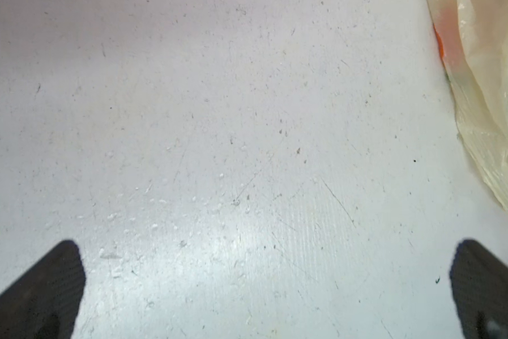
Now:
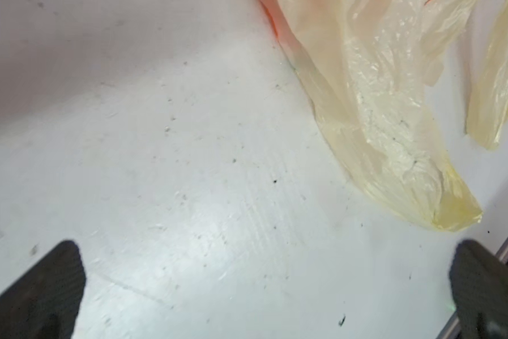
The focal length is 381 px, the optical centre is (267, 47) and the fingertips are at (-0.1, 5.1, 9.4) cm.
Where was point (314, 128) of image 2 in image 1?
[452, 127]
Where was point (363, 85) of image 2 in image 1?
out of view
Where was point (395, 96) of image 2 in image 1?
out of view
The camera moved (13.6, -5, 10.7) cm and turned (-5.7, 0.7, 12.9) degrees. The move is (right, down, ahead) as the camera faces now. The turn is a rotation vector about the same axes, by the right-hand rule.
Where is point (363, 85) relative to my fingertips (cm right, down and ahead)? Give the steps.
In image 1: out of view, so can't triangulate
Estimated depth ≈ 19.3 cm
Right of the camera = (x - centre x) · depth / focal length = (363 - 267) · 19.3 / 381 = 4.9 cm
Down from the camera = (y - centre y) · depth / focal length = (85 - 47) · 19.3 / 381 = 1.9 cm
From the fingertips = (right, down, depth) - fingertips = (4.9, 1.9, 19.3) - (-0.1, 5.1, 9.4) = (5.0, -3.2, 9.9) cm
If I closed now, would that point be between the fingertips? no
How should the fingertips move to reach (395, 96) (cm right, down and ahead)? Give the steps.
In image 1: out of view, so can't triangulate
Estimated depth ≈ 19.7 cm
Right of the camera = (x - centre x) · depth / focal length = (395 - 267) · 19.7 / 381 = 6.6 cm
Down from the camera = (y - centre y) · depth / focal length = (96 - 47) · 19.7 / 381 = 2.5 cm
From the fingertips = (right, down, depth) - fingertips = (6.6, 2.5, 19.7) - (-0.1, 5.1, 9.4) = (6.7, -2.6, 10.3) cm
If I closed now, would that point be between the fingertips? no
